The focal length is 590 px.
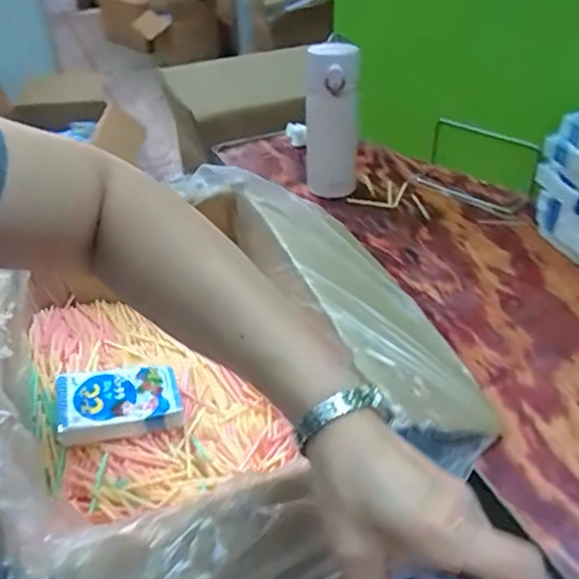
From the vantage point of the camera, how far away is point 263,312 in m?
0.34

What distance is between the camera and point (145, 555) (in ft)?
1.12

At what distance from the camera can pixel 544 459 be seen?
18.58 inches

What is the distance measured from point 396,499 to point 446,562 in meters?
0.04

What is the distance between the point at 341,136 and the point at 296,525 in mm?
527

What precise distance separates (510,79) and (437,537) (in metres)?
0.57

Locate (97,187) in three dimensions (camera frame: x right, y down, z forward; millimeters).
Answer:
(-115, -61, 351)

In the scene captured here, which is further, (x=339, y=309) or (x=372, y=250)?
(x=372, y=250)

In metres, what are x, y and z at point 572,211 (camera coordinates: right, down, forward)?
(0.313, -0.086, 0.652)

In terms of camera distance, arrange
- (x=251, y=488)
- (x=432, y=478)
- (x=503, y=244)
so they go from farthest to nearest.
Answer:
(x=503, y=244), (x=251, y=488), (x=432, y=478)

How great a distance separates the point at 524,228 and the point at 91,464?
564mm

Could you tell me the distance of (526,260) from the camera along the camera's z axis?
68.7 cm

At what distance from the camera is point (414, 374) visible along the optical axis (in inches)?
19.02

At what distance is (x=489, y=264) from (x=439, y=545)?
47.6 cm

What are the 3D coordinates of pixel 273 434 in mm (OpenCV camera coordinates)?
(-15, 136, 550)

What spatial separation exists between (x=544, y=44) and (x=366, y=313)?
1.020 ft

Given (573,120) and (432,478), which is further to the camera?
(573,120)

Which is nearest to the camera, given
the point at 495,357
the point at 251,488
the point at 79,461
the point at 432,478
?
the point at 432,478

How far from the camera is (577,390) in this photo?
1.732 ft

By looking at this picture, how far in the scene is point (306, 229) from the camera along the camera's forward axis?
2.111 ft

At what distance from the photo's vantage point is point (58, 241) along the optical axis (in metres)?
0.34

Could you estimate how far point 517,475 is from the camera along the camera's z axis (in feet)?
1.50

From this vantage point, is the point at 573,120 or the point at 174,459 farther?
the point at 573,120
